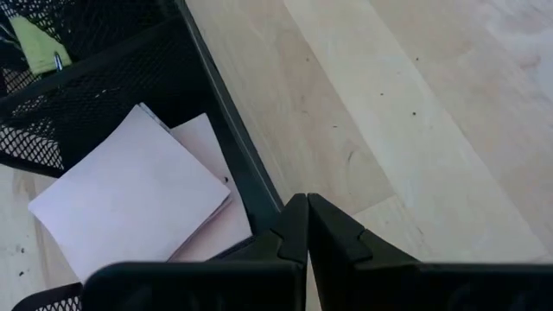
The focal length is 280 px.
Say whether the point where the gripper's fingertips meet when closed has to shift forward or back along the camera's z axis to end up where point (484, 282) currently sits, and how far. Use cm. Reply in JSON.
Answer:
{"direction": "back", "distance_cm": 7.6}

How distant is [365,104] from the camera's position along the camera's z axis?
15.5 centimetres

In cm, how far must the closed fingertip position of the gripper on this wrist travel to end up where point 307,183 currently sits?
3.8

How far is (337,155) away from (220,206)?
0.067 m

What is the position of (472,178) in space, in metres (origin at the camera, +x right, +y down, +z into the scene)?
(0.097, 0.011, 0.138)

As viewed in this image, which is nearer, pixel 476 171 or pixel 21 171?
pixel 476 171

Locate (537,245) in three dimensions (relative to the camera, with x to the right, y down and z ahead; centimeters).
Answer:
(11.9, 4.1, 12.7)

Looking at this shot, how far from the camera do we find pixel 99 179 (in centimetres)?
15.0

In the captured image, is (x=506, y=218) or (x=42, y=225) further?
(x=42, y=225)

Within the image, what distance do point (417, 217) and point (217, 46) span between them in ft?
0.500

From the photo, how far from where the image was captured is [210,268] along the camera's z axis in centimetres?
3.5

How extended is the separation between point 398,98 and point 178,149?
12.4 cm

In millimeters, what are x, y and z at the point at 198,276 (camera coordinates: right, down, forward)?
(-10, 15, 34)

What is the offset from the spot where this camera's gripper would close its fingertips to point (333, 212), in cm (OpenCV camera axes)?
(0.7, -0.2, -2.4)

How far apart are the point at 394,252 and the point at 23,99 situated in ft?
0.524

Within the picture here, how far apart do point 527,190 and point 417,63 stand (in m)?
0.084

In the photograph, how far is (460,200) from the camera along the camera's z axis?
136mm

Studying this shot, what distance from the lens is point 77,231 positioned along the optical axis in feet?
0.475

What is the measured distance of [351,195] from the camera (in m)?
0.143

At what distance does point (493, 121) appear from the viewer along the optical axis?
0.474ft

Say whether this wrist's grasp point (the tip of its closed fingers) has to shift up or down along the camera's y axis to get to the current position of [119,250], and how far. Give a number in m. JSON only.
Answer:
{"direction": "down", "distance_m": 0.029}

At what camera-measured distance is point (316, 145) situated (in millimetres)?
152

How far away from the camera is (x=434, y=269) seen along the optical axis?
0.034 metres

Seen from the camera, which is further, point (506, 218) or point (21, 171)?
point (21, 171)

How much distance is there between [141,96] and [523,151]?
0.656 ft
